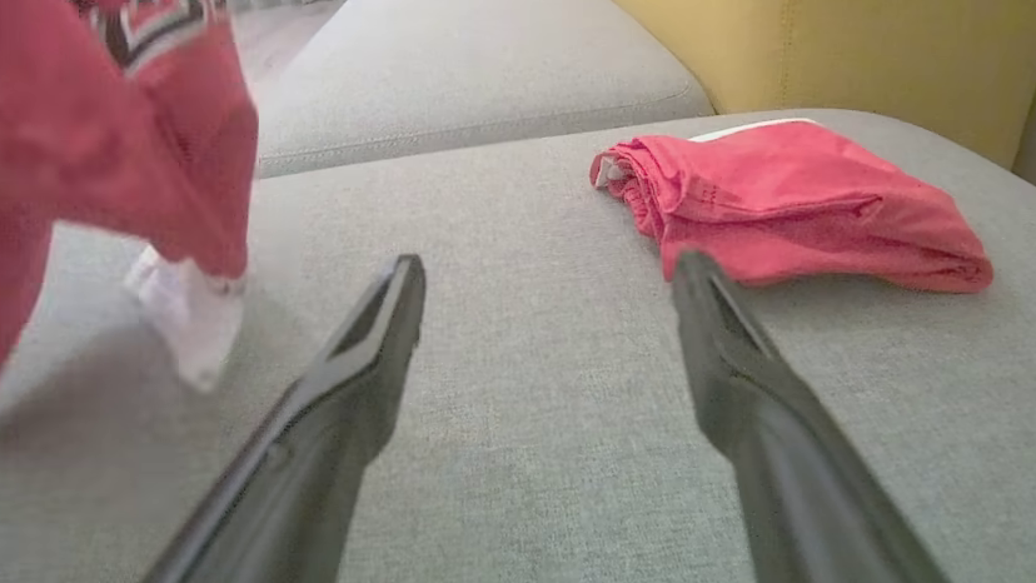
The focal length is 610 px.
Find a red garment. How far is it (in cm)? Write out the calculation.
Pixel: (770, 195)
Edges: (615, 195), (956, 209)
Apparent size = sqrt((956 - 615)^2 + (209 - 195)^2) = 341 px
Actual size: about 16.3 cm
Depth = focal length * actual size / apparent size = 610 * 16.3 / 341 = 29.2 cm
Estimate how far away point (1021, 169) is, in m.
0.672
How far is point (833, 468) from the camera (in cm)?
6.7
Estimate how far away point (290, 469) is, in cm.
6.7
